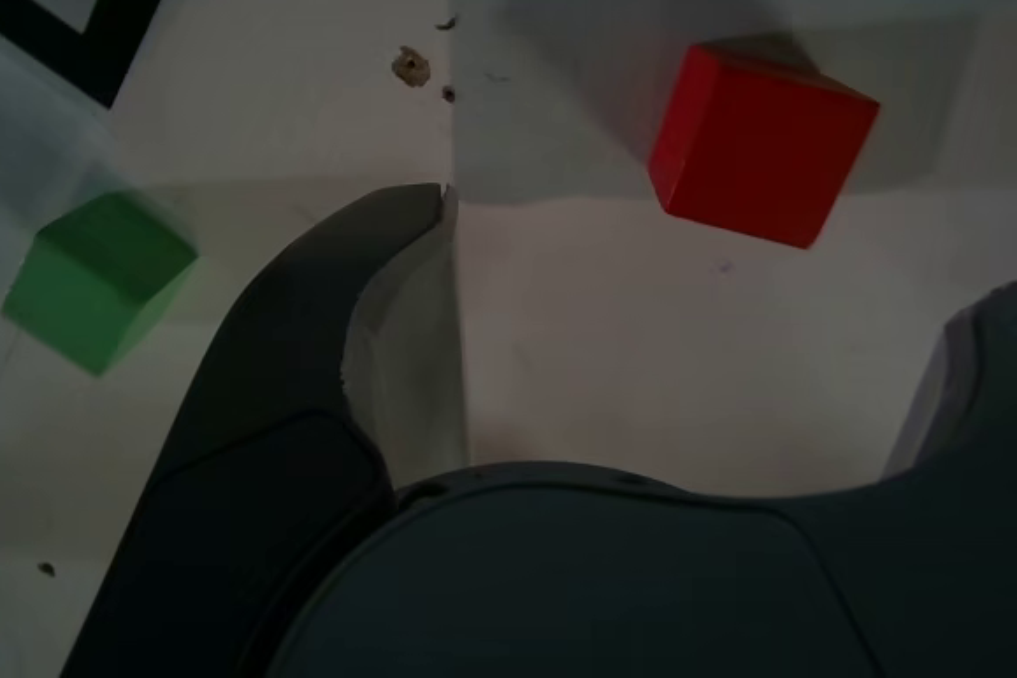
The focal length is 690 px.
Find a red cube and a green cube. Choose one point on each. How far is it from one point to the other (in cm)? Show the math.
Red cube: at (761, 141), depth ≈ 16.5 cm
Green cube: at (100, 274), depth ≈ 21.8 cm
Difference across the image ≈ 19.0 cm
Depth difference = 21.8 - 16.5 = 5.3 cm
Straight-line distance = √(difference across the image² + depth difference²) = √(19.0² + 5.3²) = 19.7 cm
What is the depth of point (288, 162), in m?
0.23
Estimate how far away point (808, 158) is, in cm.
16.6
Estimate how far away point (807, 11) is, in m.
0.19
